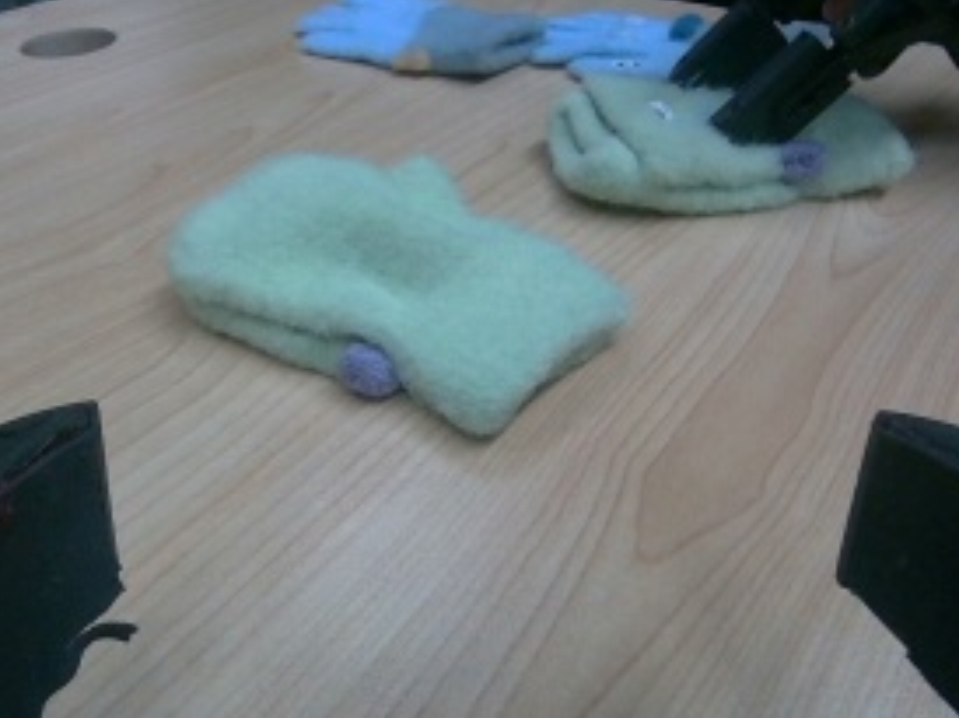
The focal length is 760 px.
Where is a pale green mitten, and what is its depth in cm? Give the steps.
Position in the image: (337, 260)
Edge pixels: (214, 198), (582, 359)
Apparent span = √((582 − 214)² + (359 − 198)²) = 402 px
True span ≈ 10.8 cm
Distance from the camera = focal length × true span ÷ apparent span = 760 × 10.8 ÷ 402 = 20.4 cm
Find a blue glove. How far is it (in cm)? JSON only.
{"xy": [418, 33], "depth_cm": 36.3}
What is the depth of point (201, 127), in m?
0.314
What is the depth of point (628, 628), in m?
0.139
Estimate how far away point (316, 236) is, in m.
0.197
